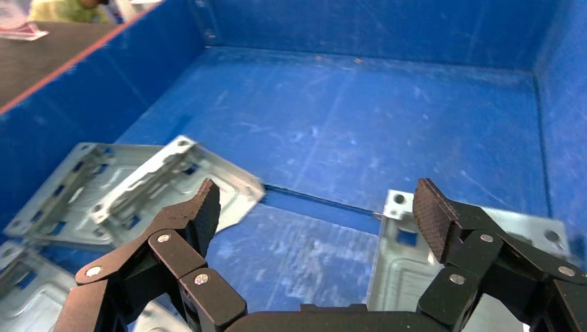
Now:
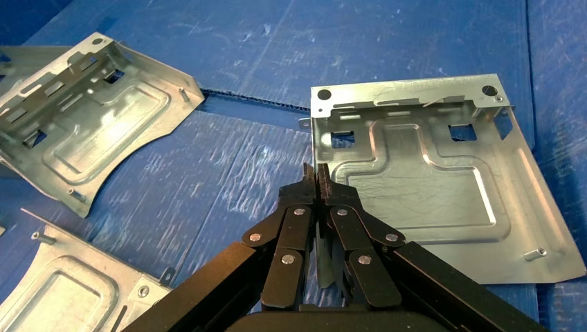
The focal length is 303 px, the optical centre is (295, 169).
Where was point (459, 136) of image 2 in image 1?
hidden
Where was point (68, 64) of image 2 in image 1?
[162, 164]
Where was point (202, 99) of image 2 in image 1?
[263, 193]
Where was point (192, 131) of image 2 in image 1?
[255, 222]
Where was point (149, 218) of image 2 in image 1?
hidden
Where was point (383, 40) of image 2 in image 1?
[413, 144]
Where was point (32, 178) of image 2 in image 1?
hidden
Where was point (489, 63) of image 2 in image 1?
[506, 167]
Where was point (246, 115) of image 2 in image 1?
[299, 209]
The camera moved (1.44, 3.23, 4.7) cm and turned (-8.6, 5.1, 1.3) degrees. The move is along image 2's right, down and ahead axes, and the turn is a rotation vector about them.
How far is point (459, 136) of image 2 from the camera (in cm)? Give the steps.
Match in image 1: hidden, so can't triangulate
Depth by eye ≈ 17.9 cm
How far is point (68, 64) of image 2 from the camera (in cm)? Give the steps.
Match in image 1: (162, 164)
Lens distortion: small
Corrected for the turn = (162, 164) rotated by (8.6, -5.1, -1.3) degrees = (126, 120)
Shift in x = 126 - 68 = 58 px
Pixels from centre = 126 - 295 = -169 px
Depth = (focal length * move right - pixels from centre * move ahead) / shift = (303 * 1.44 - (-169) * 4.7) / 58 = (436.32 - (-794.3)) / 58 = 1230.62 / 58 = 21.2 cm
